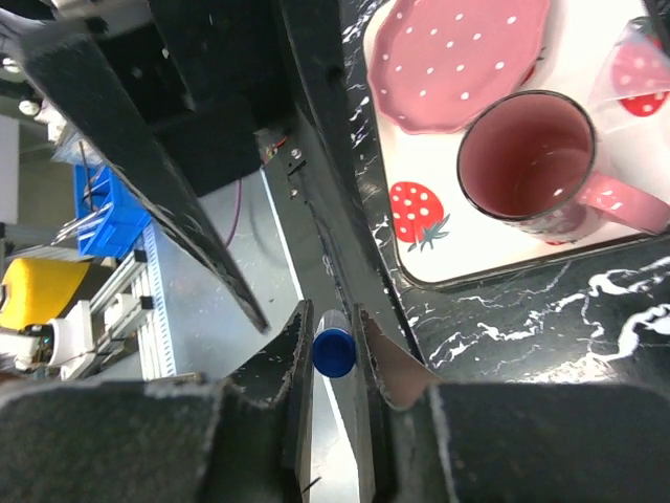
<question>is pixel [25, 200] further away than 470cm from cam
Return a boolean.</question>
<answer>false</answer>
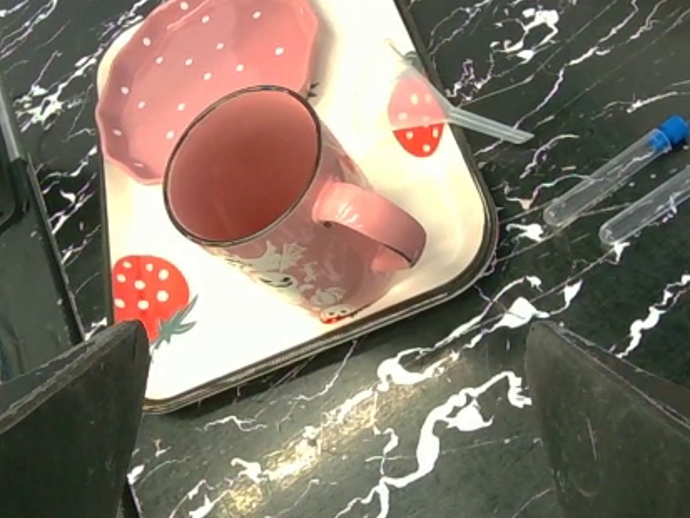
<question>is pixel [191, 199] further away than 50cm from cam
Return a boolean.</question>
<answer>false</answer>
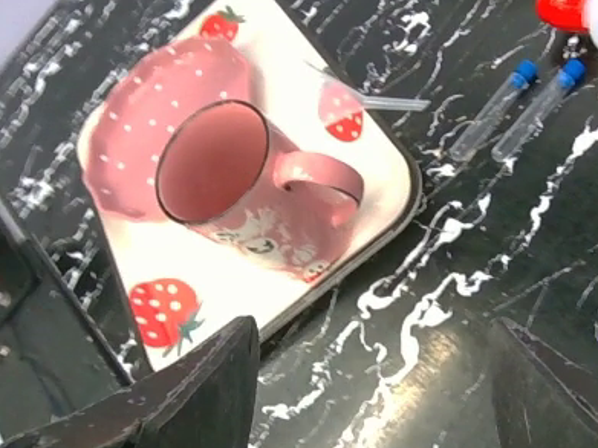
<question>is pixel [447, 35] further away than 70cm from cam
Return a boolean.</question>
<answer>false</answer>
